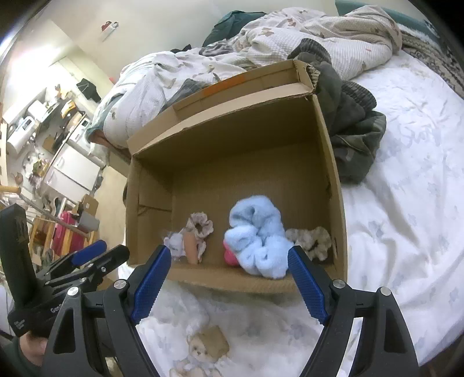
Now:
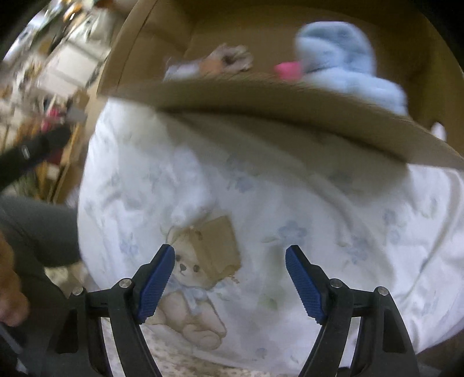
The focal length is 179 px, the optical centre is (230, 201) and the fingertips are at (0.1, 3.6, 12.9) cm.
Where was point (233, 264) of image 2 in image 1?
[224, 348]
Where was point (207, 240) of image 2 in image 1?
[208, 337]
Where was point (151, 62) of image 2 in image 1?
[152, 233]
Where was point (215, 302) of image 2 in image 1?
[219, 369]
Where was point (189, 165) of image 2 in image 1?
[191, 302]
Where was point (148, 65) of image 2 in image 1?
[150, 236]
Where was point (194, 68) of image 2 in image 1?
[179, 239]
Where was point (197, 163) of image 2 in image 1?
[196, 300]
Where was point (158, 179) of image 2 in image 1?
[175, 308]
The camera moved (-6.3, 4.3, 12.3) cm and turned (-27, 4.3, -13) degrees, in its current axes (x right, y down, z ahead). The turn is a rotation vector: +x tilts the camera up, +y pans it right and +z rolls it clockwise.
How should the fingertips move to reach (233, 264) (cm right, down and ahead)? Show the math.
Match in image 1: (224, 348)
Lens distortion: too large to triangulate
Estimated depth: about 13.9 cm
Right of the camera: about 0.2 cm
Down from the camera: about 5.1 cm
Offset = (right, down, depth) - fingertips = (0.2, 5.1, 13.9) - (0.1, 3.6, 12.9) = (0.1, 1.5, 1.0) cm
Would closing now pinch that exact spot? maybe
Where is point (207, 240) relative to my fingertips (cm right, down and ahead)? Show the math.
Match in image 1: (208, 337)
Lens distortion: too large to triangulate
Estimated depth: about 14.8 cm
Right of the camera = (x - centre x) * depth / focal length = (207 - 230) * 14.8 / 179 = -1.9 cm
Down from the camera = (y - centre y) * depth / focal length = (240 - 201) * 14.8 / 179 = 3.2 cm
Offset = (right, down, depth) - fingertips = (-1.9, 3.2, 14.8) - (0.1, 3.6, 12.9) = (-2.0, -0.4, 1.9) cm
Would closing now pinch that exact spot? no
